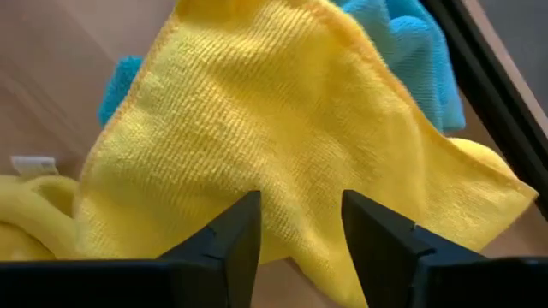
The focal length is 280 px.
From the wrist cam's point of view, where is the yellow towel at pixel x=274, y=121 relative to the gripper's aim, horizontally and vertically? [mm] 12 left; 29 up
I need the approach-axis distance from the fingertips to the yellow towel at pixel x=274, y=121. [mm] 15
